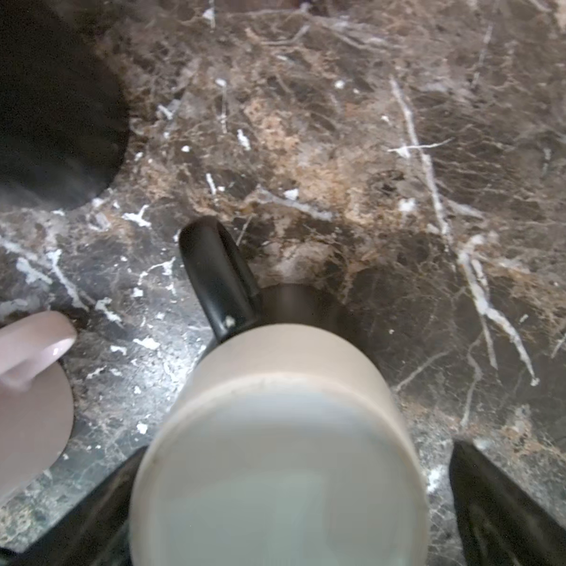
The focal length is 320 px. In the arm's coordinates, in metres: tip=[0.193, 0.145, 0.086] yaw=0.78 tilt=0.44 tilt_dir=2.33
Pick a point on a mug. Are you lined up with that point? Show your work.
Mug: pixel (279, 474)
Going straight down, the gripper lands at: (303, 461)
Gap right in the image ~ -0.006 m
Gap up in the image ~ 0.013 m (measured parallel to the ground, though from here the point appears below the landing spot)
Image right, in the arm's axes = (cos(yaw), sin(yaw)) = (cos(0.78), sin(0.78)) = (0.711, 0.703)
Image up, in the arm's axes = (-sin(yaw), cos(yaw)) = (-0.703, 0.711)
Move = gap right * image right + gap up * image up = -0.006 * (0.711, 0.703) + 0.013 * (-0.703, 0.711) = (-0.013, 0.005) m
Target = tip + move = (0.193, 0.145) + (-0.013, 0.005) = (0.180, 0.150) m
Distance to move = sqrt((-0.013)**2 + 0.005**2) = 0.014 m
Lined up (within 0.02 m)? 0.014 < 0.02, so yes
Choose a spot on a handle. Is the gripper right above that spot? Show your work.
Handle: pixel (21, 348)
Going straight down, the gripper lands at: (303, 461)
Gap right in the image ~ -0.110 m
Gap up in the image ~ 0.026 m
Image right, in the arm's axes = (cos(yaw), sin(yaw)) = (cos(0.78), sin(0.78)) = (0.711, 0.703)
Image up, in the arm's axes = (-sin(yaw), cos(yaw)) = (-0.703, 0.711)
Move = gap right * image right + gap up * image up = -0.110 * (0.711, 0.703) + 0.026 * (-0.703, 0.711) = (-0.096, -0.059) m
Target = tip + move = (0.193, 0.145) + (-0.096, -0.059) = (0.097, 0.086) m
Distance to move = sqrt((-0.096)**2 + (-0.059)**2) = 0.113 m
Lined up (within 0.02 m)? 0.113 >= 0.02, so no
